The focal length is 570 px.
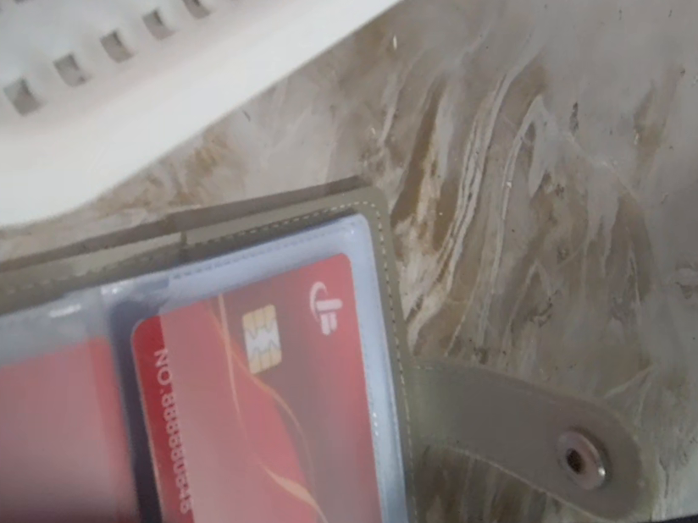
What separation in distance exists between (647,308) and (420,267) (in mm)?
152

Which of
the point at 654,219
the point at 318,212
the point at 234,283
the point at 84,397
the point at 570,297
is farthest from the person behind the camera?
the point at 654,219

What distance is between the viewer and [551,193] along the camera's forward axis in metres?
0.214

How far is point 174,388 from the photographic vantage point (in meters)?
0.093

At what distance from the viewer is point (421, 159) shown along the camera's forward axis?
162mm

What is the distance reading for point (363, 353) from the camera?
131mm

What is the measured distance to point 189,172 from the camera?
106 mm

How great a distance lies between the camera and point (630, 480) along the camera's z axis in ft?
0.380

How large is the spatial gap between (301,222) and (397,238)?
1.48 inches

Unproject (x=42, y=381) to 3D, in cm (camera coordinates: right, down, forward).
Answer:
(-4.5, 1.7, 7.7)

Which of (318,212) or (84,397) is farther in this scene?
(318,212)

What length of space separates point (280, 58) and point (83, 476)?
0.064 meters

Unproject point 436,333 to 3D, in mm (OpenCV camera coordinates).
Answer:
(21, 18, 168)

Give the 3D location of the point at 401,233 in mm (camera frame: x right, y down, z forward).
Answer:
(11, -6, 156)

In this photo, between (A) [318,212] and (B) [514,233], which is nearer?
(A) [318,212]

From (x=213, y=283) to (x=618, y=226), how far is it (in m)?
0.197

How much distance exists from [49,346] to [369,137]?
9.2cm

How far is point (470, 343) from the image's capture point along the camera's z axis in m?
0.181

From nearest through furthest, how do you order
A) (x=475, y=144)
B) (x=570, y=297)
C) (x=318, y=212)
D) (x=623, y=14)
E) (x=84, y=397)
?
(x=84, y=397) → (x=318, y=212) → (x=475, y=144) → (x=570, y=297) → (x=623, y=14)

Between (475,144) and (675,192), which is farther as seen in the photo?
(675,192)

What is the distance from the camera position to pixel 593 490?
120mm

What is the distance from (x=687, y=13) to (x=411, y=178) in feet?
0.678

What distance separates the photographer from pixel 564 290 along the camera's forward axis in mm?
223
